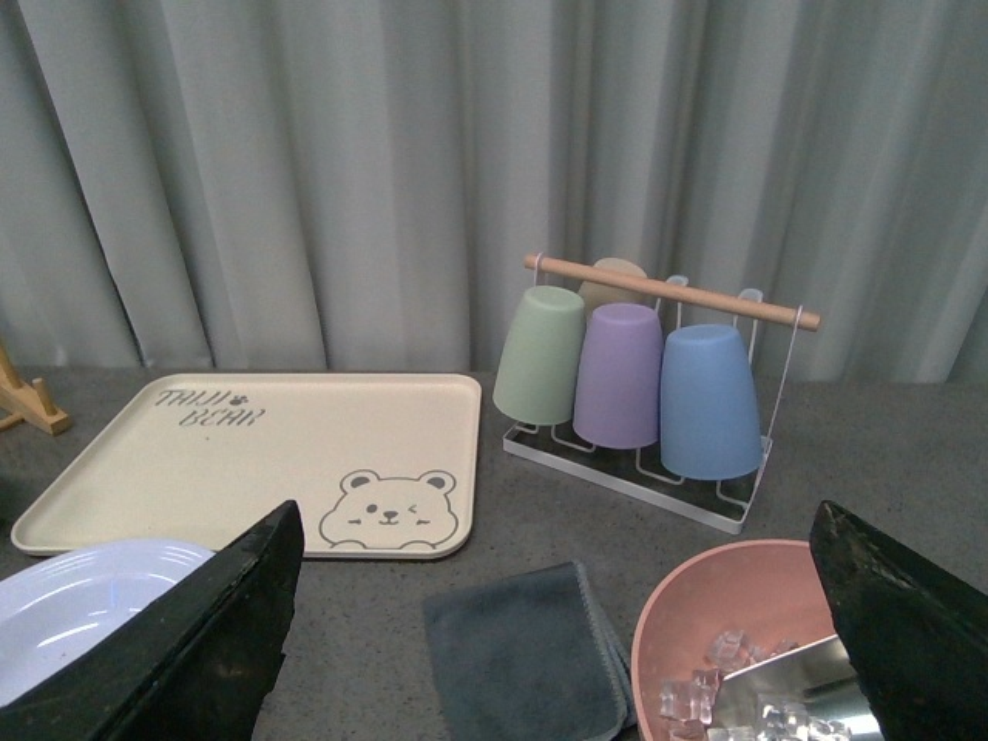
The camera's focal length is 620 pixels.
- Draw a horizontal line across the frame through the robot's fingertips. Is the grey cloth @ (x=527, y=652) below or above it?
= below
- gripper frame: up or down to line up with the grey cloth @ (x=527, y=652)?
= down
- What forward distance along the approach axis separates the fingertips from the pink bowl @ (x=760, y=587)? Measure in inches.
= 7.3
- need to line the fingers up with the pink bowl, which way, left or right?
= right
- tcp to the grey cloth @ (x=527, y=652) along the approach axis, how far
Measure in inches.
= 7.3
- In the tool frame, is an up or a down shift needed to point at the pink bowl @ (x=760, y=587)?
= down
